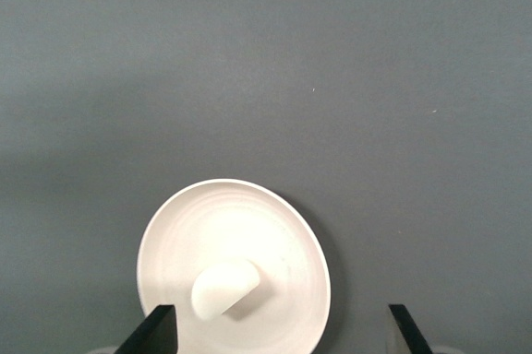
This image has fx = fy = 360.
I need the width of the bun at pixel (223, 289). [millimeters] 39 mm
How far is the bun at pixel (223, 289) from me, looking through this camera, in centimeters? 30.8 cm
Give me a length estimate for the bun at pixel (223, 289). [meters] 0.066 m
